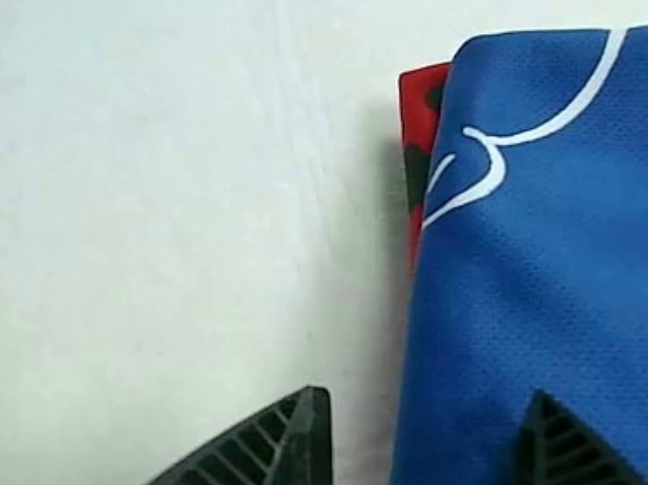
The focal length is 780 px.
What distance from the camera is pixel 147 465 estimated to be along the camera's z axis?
0.189 m

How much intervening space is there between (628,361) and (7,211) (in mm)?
172

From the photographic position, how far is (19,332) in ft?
0.683

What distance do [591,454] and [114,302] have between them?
0.139 m

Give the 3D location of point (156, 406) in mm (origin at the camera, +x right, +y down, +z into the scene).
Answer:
(-42, 41, 195)

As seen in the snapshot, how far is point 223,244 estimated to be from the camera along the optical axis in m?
0.214

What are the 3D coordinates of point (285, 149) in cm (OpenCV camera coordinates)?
(-1.1, -2.7, 22.6)

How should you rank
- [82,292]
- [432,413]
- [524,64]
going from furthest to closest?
1. [82,292]
2. [524,64]
3. [432,413]

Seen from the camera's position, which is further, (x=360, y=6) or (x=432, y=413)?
(x=360, y=6)

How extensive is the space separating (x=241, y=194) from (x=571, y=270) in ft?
0.352

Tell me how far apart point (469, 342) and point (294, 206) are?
0.092m

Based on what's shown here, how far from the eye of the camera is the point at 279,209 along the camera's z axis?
21.7 cm

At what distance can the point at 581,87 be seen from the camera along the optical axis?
0.165 metres

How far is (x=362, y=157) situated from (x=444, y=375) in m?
0.099

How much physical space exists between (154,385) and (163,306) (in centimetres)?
2.2

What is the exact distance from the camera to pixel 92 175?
0.750 feet

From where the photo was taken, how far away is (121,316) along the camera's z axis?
208 mm

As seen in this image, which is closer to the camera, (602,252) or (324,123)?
(602,252)

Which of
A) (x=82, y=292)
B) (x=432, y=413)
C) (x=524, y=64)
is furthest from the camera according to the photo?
(x=82, y=292)

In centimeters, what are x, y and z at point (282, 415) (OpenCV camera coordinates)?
(-0.7, 2.8, 12.5)

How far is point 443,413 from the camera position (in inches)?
5.25

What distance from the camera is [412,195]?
0.189 metres

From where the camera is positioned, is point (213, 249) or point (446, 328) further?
point (213, 249)
